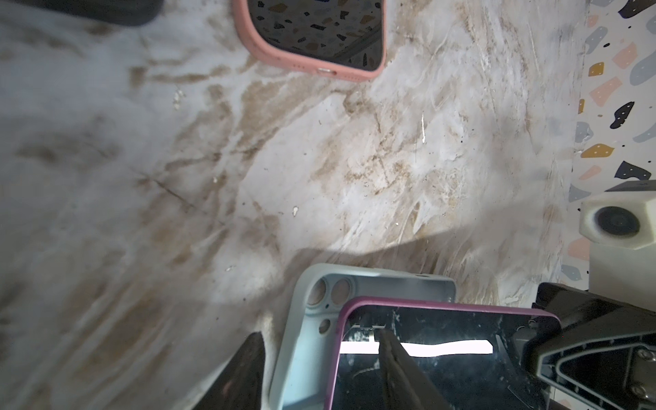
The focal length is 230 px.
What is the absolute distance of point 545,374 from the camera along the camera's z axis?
5.58 inches

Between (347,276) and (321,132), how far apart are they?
0.243 ft

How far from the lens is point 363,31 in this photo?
0.110m

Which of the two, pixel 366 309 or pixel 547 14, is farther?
pixel 547 14

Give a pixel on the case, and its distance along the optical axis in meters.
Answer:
[301, 354], 0.118 meters

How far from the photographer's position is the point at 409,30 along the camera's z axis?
0.470 ft

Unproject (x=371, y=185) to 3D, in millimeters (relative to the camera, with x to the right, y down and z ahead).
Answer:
(29, -17, 137)

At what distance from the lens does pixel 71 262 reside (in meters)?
0.069

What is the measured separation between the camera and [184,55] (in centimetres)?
8.0

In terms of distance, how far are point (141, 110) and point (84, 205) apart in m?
0.032

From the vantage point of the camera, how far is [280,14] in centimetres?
8.7

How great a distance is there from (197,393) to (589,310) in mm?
252

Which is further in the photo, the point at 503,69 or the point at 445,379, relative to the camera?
the point at 503,69

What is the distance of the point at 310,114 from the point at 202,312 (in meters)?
0.092

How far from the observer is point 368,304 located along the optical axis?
115 millimetres

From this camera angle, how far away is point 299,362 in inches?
4.65

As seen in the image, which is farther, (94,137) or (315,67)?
(315,67)

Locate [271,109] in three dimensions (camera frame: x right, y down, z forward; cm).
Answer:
(-2.2, -4.2, 9.9)
